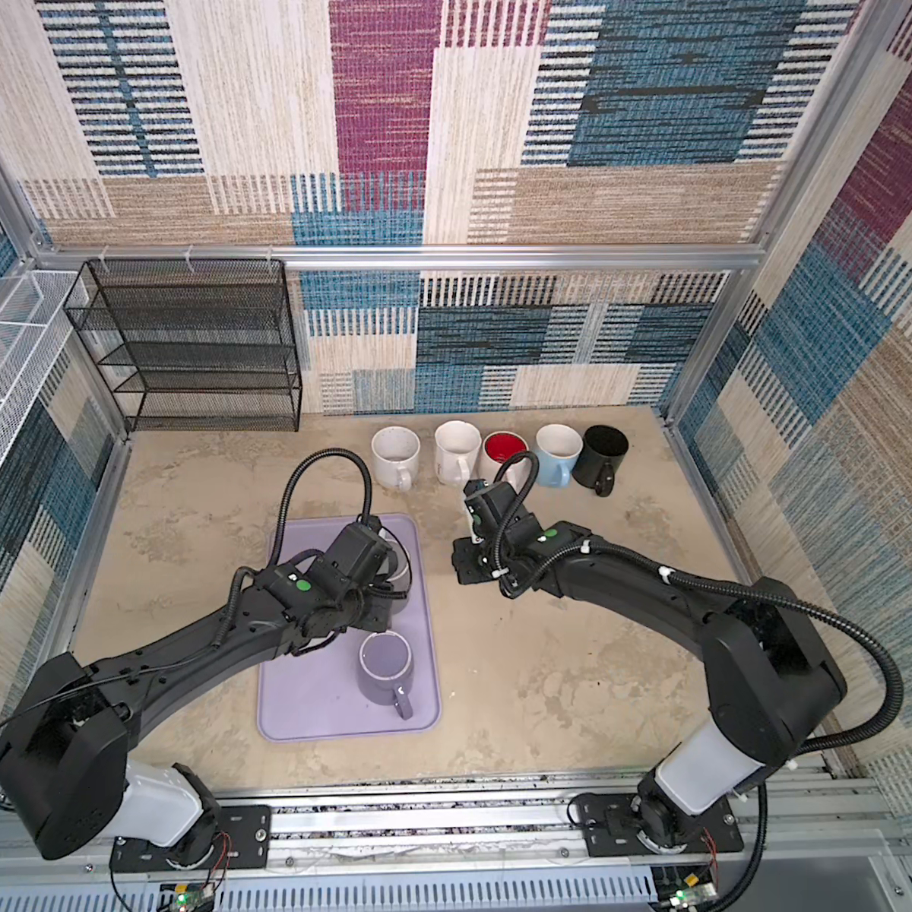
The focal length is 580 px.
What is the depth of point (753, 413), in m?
1.016
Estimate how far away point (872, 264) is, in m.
0.760
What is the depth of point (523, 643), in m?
0.916
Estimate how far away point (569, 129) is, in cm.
83.1
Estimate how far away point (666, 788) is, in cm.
64.1
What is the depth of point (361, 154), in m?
0.854
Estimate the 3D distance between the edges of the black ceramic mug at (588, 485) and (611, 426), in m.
0.120
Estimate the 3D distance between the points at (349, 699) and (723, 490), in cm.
81.2
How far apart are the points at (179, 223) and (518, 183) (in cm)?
54.0
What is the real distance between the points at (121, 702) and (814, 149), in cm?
111.9
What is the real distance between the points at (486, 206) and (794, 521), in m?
0.707
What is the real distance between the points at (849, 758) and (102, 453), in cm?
139.1
